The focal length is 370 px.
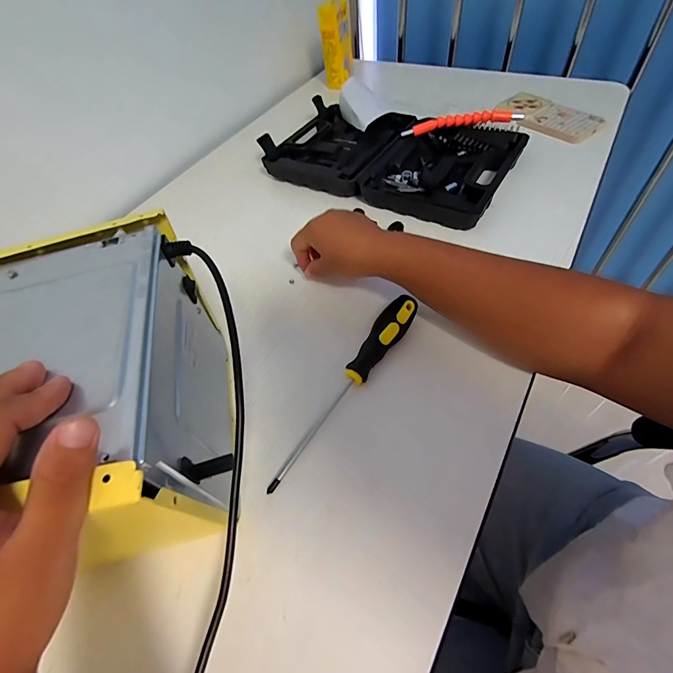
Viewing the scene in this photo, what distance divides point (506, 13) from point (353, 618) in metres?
1.11

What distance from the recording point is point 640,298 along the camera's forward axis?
279 millimetres

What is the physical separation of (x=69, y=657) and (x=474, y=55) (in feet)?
3.92

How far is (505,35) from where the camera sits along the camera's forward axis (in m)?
0.84

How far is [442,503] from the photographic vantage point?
295 millimetres

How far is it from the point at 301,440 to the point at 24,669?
0.21 m

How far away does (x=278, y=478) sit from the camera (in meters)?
0.31

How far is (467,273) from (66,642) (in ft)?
1.33

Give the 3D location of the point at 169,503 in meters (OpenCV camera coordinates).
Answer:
(-0.083, 0.083, 0.186)

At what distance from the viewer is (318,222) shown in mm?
383

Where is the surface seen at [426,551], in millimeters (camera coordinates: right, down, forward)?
(67, 160, 278)

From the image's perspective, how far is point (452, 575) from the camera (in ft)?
0.88

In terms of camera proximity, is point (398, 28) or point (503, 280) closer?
point (503, 280)

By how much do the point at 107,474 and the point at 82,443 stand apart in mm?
18

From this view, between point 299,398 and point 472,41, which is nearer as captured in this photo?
point 299,398

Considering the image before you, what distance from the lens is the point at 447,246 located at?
34.3 centimetres

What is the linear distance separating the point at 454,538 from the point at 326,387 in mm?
159

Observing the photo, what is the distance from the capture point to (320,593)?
0.26 metres

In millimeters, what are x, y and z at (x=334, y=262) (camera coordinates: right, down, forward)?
(-2, -75, 379)

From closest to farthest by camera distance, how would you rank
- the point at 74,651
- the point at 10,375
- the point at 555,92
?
the point at 10,375 → the point at 74,651 → the point at 555,92

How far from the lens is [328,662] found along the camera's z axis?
0.24 meters

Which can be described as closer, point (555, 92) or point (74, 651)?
point (74, 651)

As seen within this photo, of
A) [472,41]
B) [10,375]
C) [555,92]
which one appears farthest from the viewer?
[472,41]
